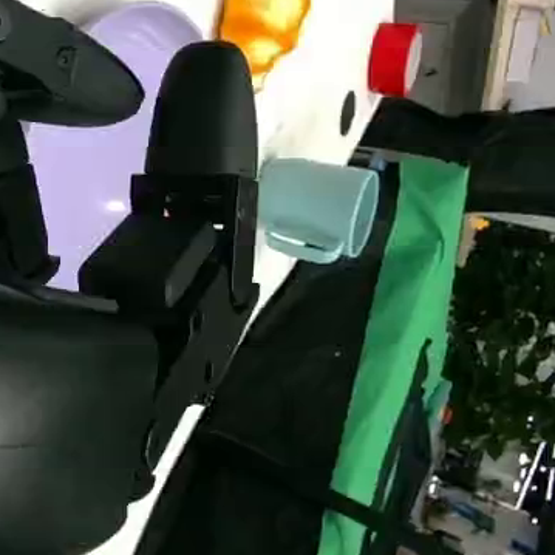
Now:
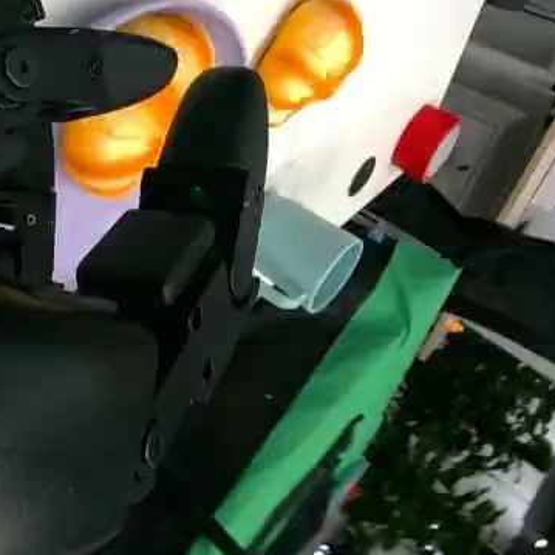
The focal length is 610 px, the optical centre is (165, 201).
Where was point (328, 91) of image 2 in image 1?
[292, 41]
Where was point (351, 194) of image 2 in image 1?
[344, 133]
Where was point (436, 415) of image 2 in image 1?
[492, 313]
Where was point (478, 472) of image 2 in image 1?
[552, 351]
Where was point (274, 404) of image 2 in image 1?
[346, 358]
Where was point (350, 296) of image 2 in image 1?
[377, 230]
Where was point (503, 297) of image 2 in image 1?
[517, 178]
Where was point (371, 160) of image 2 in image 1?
[351, 94]
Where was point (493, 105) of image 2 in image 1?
[438, 4]
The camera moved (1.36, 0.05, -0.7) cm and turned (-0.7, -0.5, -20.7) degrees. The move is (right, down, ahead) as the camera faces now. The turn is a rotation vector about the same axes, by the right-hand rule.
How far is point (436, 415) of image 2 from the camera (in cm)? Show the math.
In image 1: (492, 313)
Lens distortion: small
Corrected for the turn = (492, 313) rotated by (0.7, 0.5, 20.7) degrees = (438, 415)
Disparity in x = 438 - 436 = 2 px, too small to triangulate
Depth by eye ~ 422.7 cm
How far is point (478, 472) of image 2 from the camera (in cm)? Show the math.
In image 1: (552, 351)
Lens distortion: small
Corrected for the turn = (552, 351) rotated by (0.7, 0.5, 20.7) degrees = (481, 472)
Disparity in x = 481 - 478 = 3 px, too small to triangulate
Depth by eye ~ 416.4 cm
